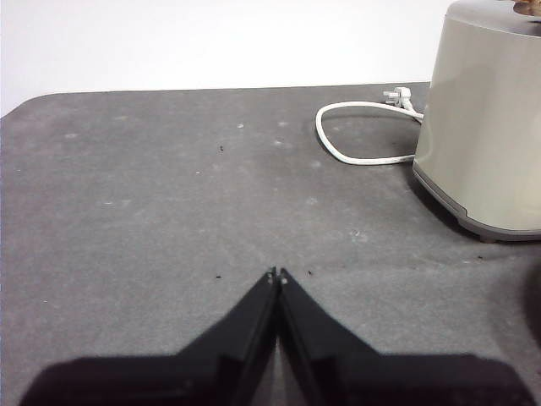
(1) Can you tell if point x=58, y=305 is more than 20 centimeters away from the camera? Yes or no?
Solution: yes
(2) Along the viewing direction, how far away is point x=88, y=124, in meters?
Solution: 0.594 meters
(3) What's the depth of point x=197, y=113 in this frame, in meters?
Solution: 0.641 meters
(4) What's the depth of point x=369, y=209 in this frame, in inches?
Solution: 15.6 inches
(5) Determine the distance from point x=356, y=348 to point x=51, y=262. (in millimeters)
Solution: 323 millimeters
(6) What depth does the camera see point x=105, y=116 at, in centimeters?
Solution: 62.8 centimeters
